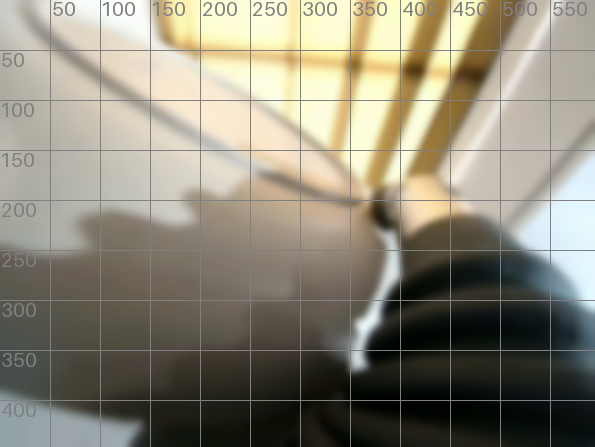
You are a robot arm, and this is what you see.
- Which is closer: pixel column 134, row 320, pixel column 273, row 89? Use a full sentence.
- In this photo, of pixel column 134, row 320 and pixel column 273, row 89, the one closer to the camera is pixel column 134, row 320.
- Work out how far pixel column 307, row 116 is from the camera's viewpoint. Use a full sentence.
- Pixel column 307, row 116 is at a depth of 66 centimetres.
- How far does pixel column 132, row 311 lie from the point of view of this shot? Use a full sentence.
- Pixel column 132, row 311 appears at a camera distance of 5 centimetres.
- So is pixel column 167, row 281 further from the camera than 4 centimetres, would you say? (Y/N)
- Y
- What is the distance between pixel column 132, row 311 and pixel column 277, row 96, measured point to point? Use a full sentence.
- The actual distance between pixel column 132, row 311 and pixel column 277, row 96 is close to 65 centimetres.
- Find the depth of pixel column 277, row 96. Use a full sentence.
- The estimated depth of pixel column 277, row 96 from the camera is 63 centimetres.
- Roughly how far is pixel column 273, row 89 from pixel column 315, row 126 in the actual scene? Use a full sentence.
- Pixel column 273, row 89 and pixel column 315, row 126 are 13 centimetres apart.
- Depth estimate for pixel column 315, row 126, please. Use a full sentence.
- The distance from the camera to pixel column 315, row 126 is 68 centimetres.
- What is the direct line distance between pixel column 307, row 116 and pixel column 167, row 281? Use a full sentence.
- The direct distance between pixel column 307, row 116 and pixel column 167, row 281 works out to 67 centimetres.
